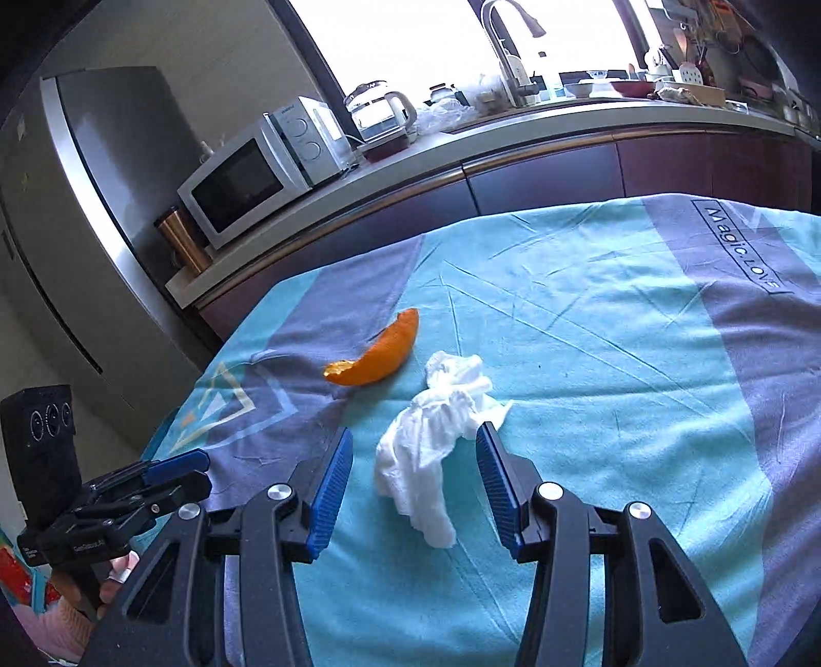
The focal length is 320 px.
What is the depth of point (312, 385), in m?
0.248
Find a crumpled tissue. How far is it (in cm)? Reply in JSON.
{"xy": [436, 462], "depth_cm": 12.2}
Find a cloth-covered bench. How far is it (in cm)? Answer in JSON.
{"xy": [616, 329], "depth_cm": 16.4}
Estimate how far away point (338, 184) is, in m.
0.540
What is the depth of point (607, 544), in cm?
6.1
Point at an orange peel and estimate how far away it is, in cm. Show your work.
Position in the image: (377, 359)
Edge pixels: (338, 384), (418, 327)
Span in pixels = sqrt((418 - 338)^2 + (384 - 327)^2) = 98 px
True span: about 6.8 cm
Depth = focal length * true span / span in pixels = 320 * 6.8 / 98 = 22.2 cm
